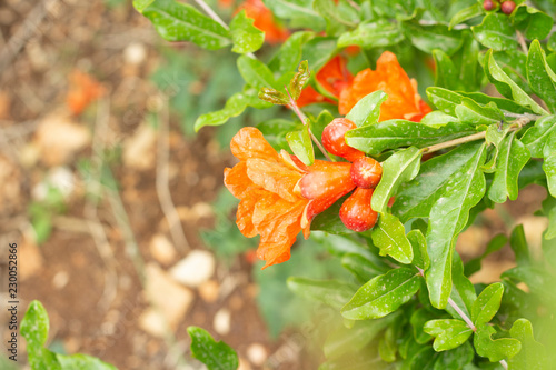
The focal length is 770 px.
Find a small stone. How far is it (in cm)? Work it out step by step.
Location: (168, 296)
Edge pixels: (147, 265), (182, 318)
Size in the image = √((182 - 147)² + (318 - 265)²) = 64 px
True size ≈ 5.4 cm
Distance = focal length × true size / size in the image = 770 × 5.4 / 64 = 65.0 cm
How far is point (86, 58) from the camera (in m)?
0.738
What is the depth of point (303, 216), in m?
0.252
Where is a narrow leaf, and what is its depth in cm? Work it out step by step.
Location: (383, 295)
Edge pixels: (344, 316), (417, 276)
Size in the image = √((417 - 344)² + (316 - 276)²) = 83 px
True size ≈ 3.0 cm
Distance = focal length × true size / size in the image = 770 × 3.0 / 83 = 27.8 cm
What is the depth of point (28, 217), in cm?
69.9
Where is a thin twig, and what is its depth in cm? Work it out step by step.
Location: (165, 181)
Edge pixels: (165, 99), (177, 247)
Size in the image = √((177 - 165)² + (247 - 99)²) = 148 px
True size ≈ 13.1 cm
Distance = focal length × true size / size in the image = 770 × 13.1 / 148 = 68.2 cm
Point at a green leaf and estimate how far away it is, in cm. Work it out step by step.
Location: (452, 225)
Edge pixels: (430, 301), (480, 146)
Size in the image = √((480 - 430)² + (301 - 146)²) = 163 px
True size ≈ 5.5 cm
Distance = focal length × true size / size in the image = 770 × 5.5 / 163 = 26.0 cm
